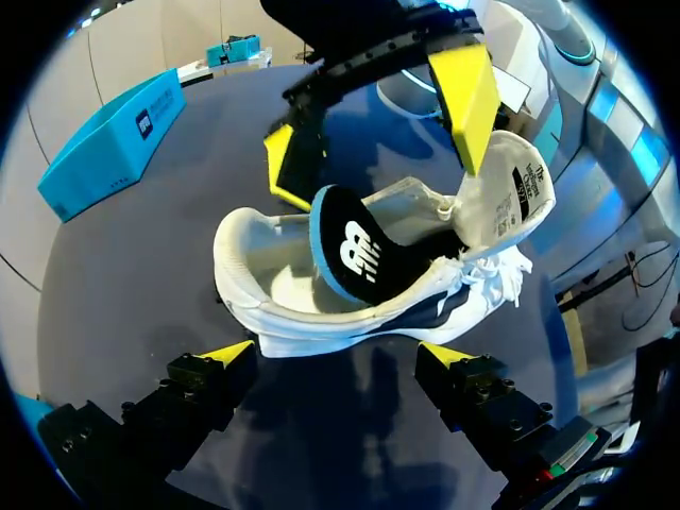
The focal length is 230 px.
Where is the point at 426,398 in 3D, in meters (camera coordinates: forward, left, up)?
(0.166, -0.081, -0.127)

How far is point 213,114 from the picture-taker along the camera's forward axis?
377 mm

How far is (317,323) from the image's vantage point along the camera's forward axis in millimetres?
109

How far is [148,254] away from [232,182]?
0.487 ft

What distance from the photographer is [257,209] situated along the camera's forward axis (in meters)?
0.25

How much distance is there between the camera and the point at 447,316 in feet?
0.51

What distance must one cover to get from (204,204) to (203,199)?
0.037ft

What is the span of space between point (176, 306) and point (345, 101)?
520 millimetres

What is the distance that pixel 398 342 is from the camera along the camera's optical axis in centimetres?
19.1

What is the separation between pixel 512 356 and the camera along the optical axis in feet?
0.61

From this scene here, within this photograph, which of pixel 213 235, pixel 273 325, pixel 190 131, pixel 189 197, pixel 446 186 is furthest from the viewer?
pixel 190 131

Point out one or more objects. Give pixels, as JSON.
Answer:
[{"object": "insole", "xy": [351, 249]}, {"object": "raised tongue", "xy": [515, 196]}]

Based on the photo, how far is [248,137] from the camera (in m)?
0.32

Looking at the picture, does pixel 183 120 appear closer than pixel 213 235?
No

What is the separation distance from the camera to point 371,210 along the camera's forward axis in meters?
0.14

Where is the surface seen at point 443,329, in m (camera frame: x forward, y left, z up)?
(0.166, -0.088, -0.058)

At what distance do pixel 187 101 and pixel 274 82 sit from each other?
0.28m

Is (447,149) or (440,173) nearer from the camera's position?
(440,173)
